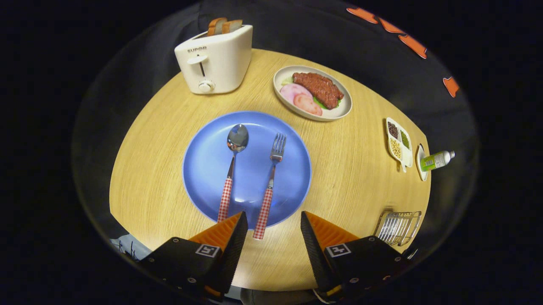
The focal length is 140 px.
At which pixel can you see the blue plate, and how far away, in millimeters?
[203,169], 212 millimeters

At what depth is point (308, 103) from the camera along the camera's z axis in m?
0.283

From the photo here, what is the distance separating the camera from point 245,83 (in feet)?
0.982

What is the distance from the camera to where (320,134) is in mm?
277

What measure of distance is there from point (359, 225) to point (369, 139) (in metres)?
0.244

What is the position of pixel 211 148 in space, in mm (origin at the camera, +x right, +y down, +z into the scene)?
(-110, -18, 224)

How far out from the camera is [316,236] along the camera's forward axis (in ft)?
0.297

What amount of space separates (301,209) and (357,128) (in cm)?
26.4

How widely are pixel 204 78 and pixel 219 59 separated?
0.242 feet

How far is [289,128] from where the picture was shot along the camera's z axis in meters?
0.241

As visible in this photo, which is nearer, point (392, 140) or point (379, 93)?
point (392, 140)

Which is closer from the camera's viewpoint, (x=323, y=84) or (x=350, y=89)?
(x=323, y=84)

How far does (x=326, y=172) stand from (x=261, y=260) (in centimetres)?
22.9

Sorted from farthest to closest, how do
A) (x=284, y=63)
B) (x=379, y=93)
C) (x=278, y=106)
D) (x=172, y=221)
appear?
(x=379, y=93), (x=284, y=63), (x=278, y=106), (x=172, y=221)

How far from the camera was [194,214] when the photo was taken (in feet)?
0.626

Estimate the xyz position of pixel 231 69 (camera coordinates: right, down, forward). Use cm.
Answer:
(-8.5, -19.8, 20.7)

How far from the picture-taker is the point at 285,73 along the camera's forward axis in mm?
307

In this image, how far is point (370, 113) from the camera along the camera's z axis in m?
0.338
